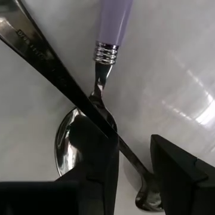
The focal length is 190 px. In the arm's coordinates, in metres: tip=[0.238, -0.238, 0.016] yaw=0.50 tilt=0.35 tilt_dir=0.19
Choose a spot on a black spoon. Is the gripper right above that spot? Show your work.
Black spoon: pixel (37, 50)
Spot straight below the gripper: (114, 116)
Gap right in the picture ~ -0.043 m
Gap up in the picture ~ 0.050 m
Picture right, in the arm's axes = (cos(yaw), sin(yaw)) = (cos(0.50), sin(0.50)) = (0.878, 0.479)
Picture up, in the arm's axes = (-sin(yaw), cos(yaw)) = (-0.479, 0.878)
Move = gap right * picture right + gap up * picture up = -0.043 * (0.878, 0.479) + 0.050 * (-0.479, 0.878) = (-0.062, 0.023) m
Goal = tip + move = (0.238, -0.238) + (-0.062, 0.023) = (0.176, -0.215) m
Length of the move = sqrt((-0.062)**2 + 0.023**2) = 0.066 m
Lined up (within 0.02 m)? 0.066 >= 0.02, so no
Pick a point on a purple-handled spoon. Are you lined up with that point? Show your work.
Purple-handled spoon: pixel (102, 78)
Spot straight below the gripper: (114, 116)
Gap right in the picture ~ -0.010 m
Gap up in the picture ~ 0.033 m
Picture right, in the arm's axes = (cos(yaw), sin(yaw)) = (cos(0.50), sin(0.50)) = (0.878, 0.479)
Picture up, in the arm's axes = (-sin(yaw), cos(yaw)) = (-0.479, 0.878)
Move = gap right * picture right + gap up * picture up = -0.010 * (0.878, 0.479) + 0.033 * (-0.479, 0.878) = (-0.025, 0.024) m
Goal = tip + move = (0.238, -0.238) + (-0.025, 0.024) = (0.213, -0.214) m
Length of the move = sqrt((-0.025)**2 + 0.024**2) = 0.035 m
Lined up (within 0.02 m)? 0.035 >= 0.02, so no
